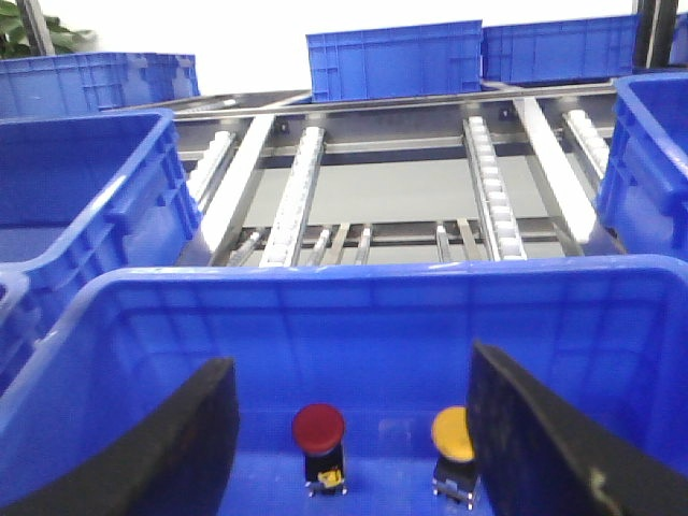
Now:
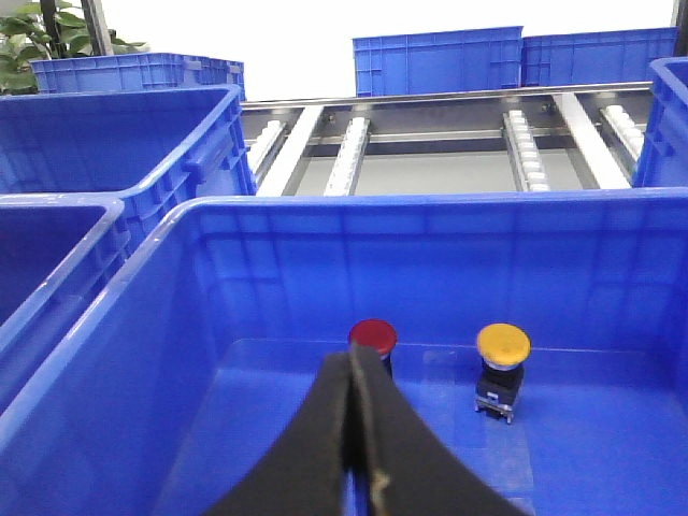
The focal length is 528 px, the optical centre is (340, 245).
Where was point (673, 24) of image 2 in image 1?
[634, 10]
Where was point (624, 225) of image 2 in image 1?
[587, 295]
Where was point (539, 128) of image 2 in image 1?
[499, 134]
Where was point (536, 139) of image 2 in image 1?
[497, 147]
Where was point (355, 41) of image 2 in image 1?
[309, 37]
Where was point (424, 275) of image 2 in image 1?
[374, 346]
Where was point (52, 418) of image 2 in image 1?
out of view
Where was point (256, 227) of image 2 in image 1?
[182, 302]
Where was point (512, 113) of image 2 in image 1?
[472, 120]
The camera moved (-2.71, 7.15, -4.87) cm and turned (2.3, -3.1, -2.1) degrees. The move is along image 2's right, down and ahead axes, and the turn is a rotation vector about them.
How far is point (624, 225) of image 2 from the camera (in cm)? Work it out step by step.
Match in image 1: (587, 295)
Lens distortion: small
Without the rotation = (587, 295) rotated by (-2.3, 3.1, 2.1) degrees = (622, 328)
Disparity in y = 328 − 225 = 103 px
Pixels from centre = 328 − 245 = 83 px
Depth = (focal length × move down − pixels from centre × move ahead) ÷ disparity = (528 × 7.15 − 83 × (-4.87)) ÷ 103 = (3775.2 − (-404.21)) ÷ 103 = 4179.41 ÷ 103 = 40.6 cm
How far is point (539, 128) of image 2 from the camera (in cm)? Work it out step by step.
Match in image 1: (499, 134)
Lens distortion: small
Without the rotation = (499, 134) rotated by (-2.3, 3.1, 2.1) degrees = (533, 161)
Disparity in y = 161 − 128 = 33 px
Pixels from centre = 161 − 245 = -84 px
Depth = (focal length × move down − pixels from centre × move ahead) ÷ disparity = (528 × 7.15 − (-84) × (-4.87)) ÷ 33 = (3775.2 − 409.08) ÷ 33 = 3366.12 ÷ 33 = 102.0 cm
